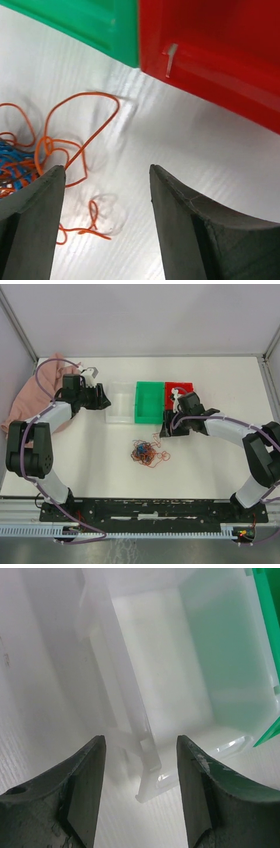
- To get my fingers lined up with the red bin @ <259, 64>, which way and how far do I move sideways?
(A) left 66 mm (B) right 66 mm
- B
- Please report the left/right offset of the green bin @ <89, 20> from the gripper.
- left 7 mm
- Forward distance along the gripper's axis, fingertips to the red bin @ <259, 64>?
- 11 mm
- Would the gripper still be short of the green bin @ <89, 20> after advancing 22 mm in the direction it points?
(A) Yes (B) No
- A
